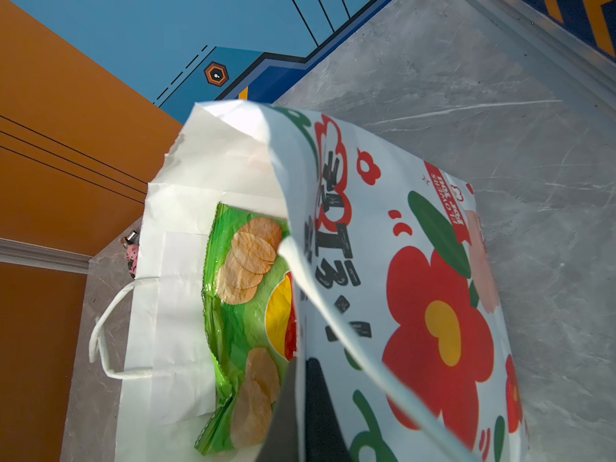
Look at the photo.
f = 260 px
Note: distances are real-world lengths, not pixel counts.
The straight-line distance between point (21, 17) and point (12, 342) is 69 cm.
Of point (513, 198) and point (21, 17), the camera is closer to point (513, 198).
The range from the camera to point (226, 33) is 45 cm.
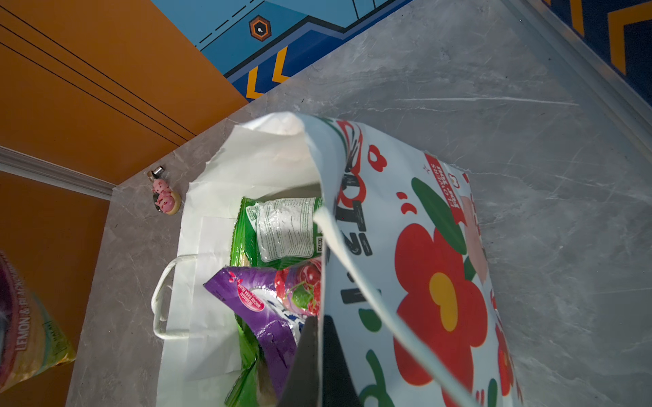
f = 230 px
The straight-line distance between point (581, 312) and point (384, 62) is 44 cm.
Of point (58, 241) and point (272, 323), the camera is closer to point (272, 323).
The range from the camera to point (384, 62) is 44 cm.
